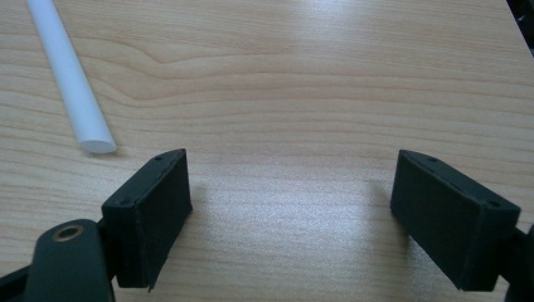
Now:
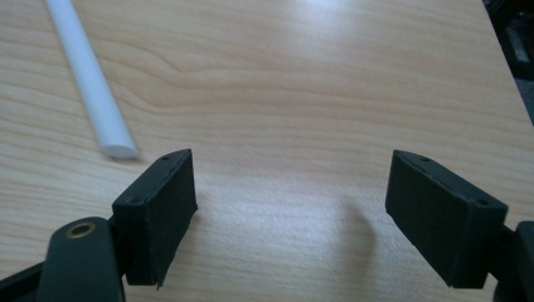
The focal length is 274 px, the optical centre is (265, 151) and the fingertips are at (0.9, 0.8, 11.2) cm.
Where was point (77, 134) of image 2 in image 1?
[59, 132]
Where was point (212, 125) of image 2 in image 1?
[193, 114]
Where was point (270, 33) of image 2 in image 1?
[260, 17]
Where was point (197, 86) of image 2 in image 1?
[178, 76]
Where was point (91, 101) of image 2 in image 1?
[69, 98]
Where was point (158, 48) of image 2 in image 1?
[139, 42]
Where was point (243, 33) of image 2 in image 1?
[228, 19]
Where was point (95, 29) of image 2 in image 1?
[77, 28]
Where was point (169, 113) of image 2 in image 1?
[150, 106]
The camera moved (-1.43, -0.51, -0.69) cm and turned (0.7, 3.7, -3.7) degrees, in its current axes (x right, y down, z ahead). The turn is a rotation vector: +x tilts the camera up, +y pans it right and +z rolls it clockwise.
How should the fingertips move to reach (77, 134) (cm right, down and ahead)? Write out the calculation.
In image 1: (59, 132)
Lens distortion: small
With the camera's turn undone = (59, 132) rotated by (-0.7, -3.7, 3.7) degrees = (32, 120)
Disparity in x = 32 − 77 = -45 px
Pixels from centre = 32 − 265 = -233 px
Depth = (focal length × move right − pixels from centre × move ahead) ÷ disparity = (274 × (-1.43) − (-233) × (-0.69)) ÷ (-45) = (-391.82 − 160.77) ÷ (-45) = -552.59 ÷ (-45) = 12.3 cm
Right of the camera = (x − centre x) × depth ÷ focal length = (77 − 265) × 12.3 ÷ 274 = -8.4 cm
Down from the camera = (y − centre y) × depth ÷ focal length = (134 − 151) × 12.3 ÷ 274 = -0.8 cm
Offset = (right, down, depth) − fingertips = (-8.4, -0.8, 12.3) − (0.9, 0.8, 11.2) = (-9.3, -1.6, 1.1) cm
If I closed now, would that point be between the fingertips? no
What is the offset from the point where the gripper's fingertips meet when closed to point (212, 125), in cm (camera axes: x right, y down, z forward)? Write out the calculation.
In image 1: (193, 114)
Lens distortion: small
With the camera's turn undone = (193, 114) rotated by (-0.7, -3.7, 3.7) degrees = (176, 112)
Disparity in x = 176 − 212 = -36 px
Pixels from centre = 176 − 265 = -89 px
Depth = (focal length × move right − pixels from centre × move ahead) ÷ disparity = (274 × (-1.43) − (-89) × (-0.69)) ÷ (-36) = (-391.82 − 61.41) ÷ (-36) = -453.23 ÷ (-36) = 12.6 cm
Right of the camera = (x − centre x) × depth ÷ focal length = (212 − 265) × 12.6 ÷ 274 = -2.4 cm
Down from the camera = (y − centre y) × depth ÷ focal length = (125 − 151) × 12.6 ÷ 274 = -1.2 cm
Offset = (right, down, depth) − fingertips = (-2.4, -1.2, 12.6) − (0.9, 0.8, 11.2) = (-3.3, -2.0, 1.4) cm
If I closed now, would that point be between the fingertips? no
